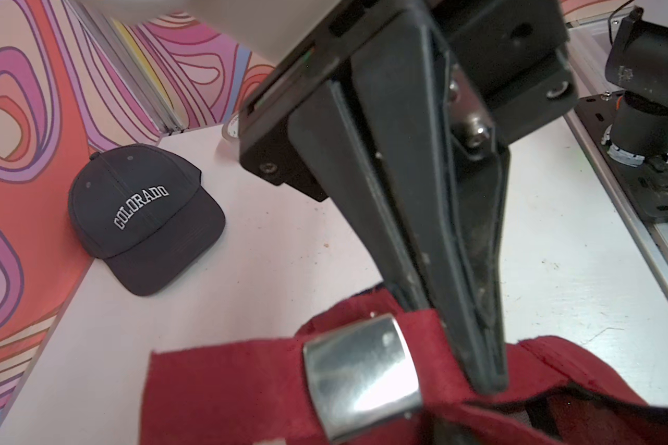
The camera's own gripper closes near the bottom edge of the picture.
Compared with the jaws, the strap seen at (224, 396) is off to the left.
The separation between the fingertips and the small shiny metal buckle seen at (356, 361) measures 3.7 cm.
